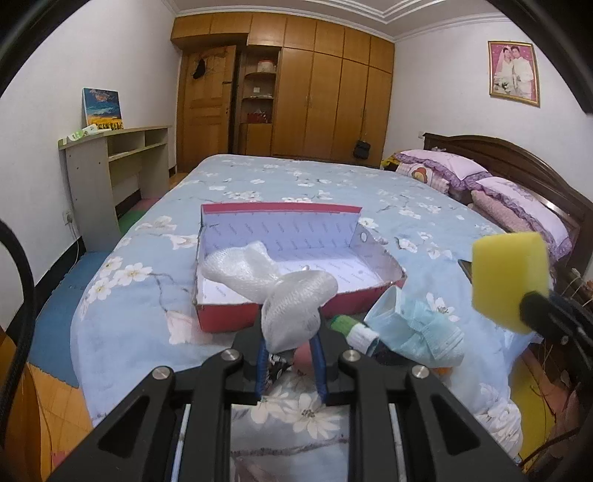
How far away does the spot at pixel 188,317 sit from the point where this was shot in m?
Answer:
approx. 0.25 m
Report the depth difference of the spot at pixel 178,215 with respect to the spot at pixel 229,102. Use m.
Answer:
approx. -2.08 m
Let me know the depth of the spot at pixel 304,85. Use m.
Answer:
approx. 2.31 m
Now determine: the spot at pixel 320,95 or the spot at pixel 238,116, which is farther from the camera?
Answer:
the spot at pixel 238,116
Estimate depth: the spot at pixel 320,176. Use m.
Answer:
approx. 1.02 m
